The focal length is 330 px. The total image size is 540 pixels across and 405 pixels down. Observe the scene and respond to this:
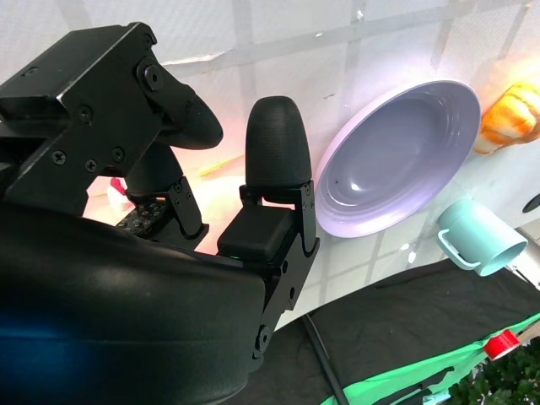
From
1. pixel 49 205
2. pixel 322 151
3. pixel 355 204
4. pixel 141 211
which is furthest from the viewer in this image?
pixel 355 204

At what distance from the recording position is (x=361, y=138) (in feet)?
1.069

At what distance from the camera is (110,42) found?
80 mm

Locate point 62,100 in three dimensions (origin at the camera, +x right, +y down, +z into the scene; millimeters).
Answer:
(-42, -21, 66)

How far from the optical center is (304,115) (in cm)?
28.2

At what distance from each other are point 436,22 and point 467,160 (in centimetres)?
22.6

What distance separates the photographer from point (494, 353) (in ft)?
3.175

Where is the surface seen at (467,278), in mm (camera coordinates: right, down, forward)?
(574, 215, 968)

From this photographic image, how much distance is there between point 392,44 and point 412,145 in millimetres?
129

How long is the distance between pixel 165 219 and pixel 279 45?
0.530 feet

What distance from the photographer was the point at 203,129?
11.3cm

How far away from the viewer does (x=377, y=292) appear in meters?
0.896

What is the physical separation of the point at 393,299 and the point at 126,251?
0.934 meters

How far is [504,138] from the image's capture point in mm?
378

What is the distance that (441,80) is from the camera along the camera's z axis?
0.279 metres

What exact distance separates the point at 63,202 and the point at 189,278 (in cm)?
3.0

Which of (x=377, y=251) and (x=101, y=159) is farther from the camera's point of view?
(x=377, y=251)

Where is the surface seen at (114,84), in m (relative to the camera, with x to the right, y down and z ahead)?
(-0.037, -0.028, 0.078)

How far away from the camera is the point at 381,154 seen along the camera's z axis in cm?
35.6

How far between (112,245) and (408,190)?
401 millimetres

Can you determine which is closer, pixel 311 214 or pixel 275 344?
pixel 311 214

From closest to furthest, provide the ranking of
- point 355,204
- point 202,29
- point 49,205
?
point 49,205 < point 202,29 < point 355,204

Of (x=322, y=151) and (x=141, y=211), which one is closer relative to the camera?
(x=141, y=211)
